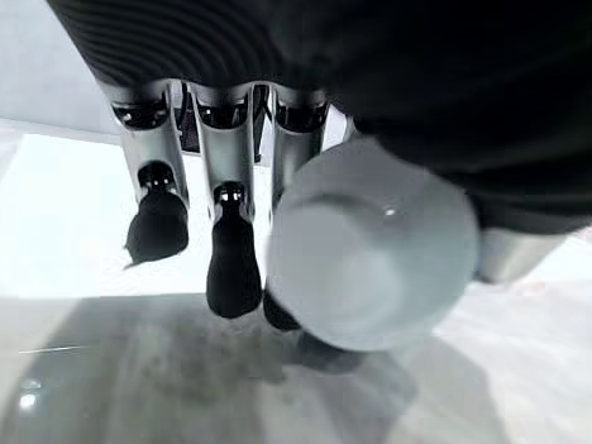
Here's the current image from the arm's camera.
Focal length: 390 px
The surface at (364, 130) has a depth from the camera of 3.8 inches.
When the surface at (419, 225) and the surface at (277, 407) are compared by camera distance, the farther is the surface at (277, 407).
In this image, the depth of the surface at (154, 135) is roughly 5.0 inches.
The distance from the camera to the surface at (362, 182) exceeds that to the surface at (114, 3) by 1.8 inches.
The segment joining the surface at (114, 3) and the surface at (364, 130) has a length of 2.2 inches.
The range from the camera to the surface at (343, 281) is 4.4 inches.
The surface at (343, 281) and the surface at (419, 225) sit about 1.0 inches from each other.
